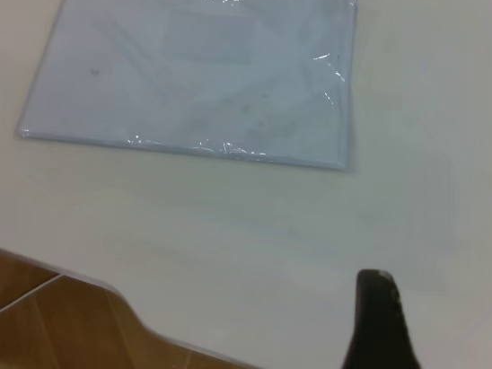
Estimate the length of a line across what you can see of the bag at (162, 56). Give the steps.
True span ≈ 31.2 cm
Endpoints: (46, 47), (350, 72)
Apparent span = sqrt((350 - 46)^2 + (72 - 47)^2) = 305 px
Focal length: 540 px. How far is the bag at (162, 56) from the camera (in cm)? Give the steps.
Depth = focal length * true span / apparent span = 540 * 31.2 / 305 = 55.2 cm
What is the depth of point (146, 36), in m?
0.577
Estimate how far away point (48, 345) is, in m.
1.079
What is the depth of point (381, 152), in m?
0.532
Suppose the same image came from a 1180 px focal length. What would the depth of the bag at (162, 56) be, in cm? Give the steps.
Depth = focal length * true span / apparent span = 1180 * 31.2 / 305 = 120.7 cm
